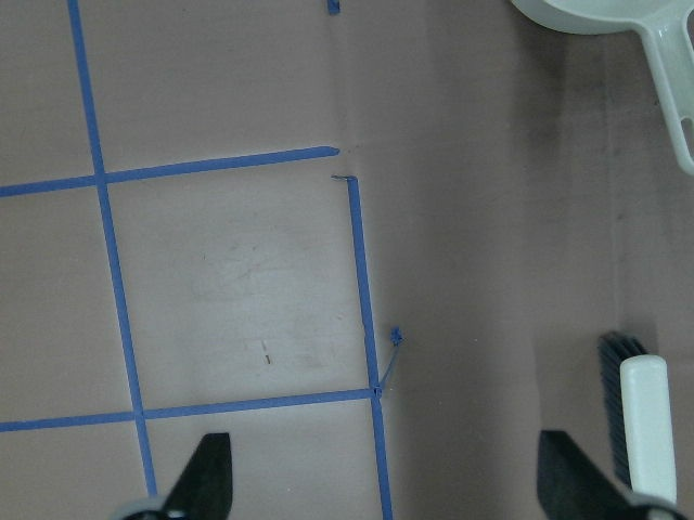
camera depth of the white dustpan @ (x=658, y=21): 16.0 inches
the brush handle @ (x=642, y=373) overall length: 5.0 inches
